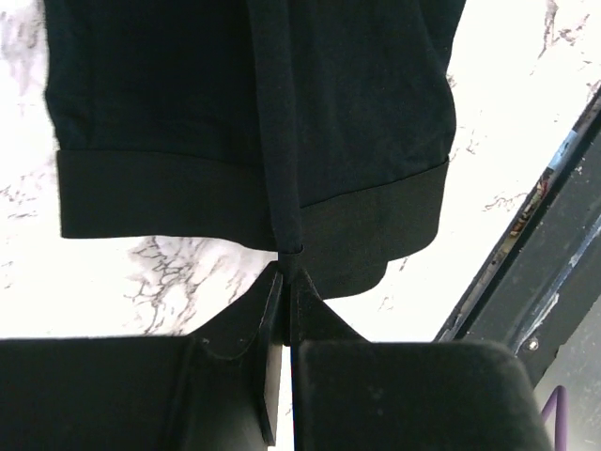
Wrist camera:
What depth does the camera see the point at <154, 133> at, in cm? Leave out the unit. 16.7
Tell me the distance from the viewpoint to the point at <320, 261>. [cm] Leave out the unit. 21.2
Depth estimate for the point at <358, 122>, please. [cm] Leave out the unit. 19.9
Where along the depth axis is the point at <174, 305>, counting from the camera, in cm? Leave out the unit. 20.2
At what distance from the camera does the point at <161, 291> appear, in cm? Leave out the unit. 19.7
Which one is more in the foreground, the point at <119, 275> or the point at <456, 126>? point at <119, 275>
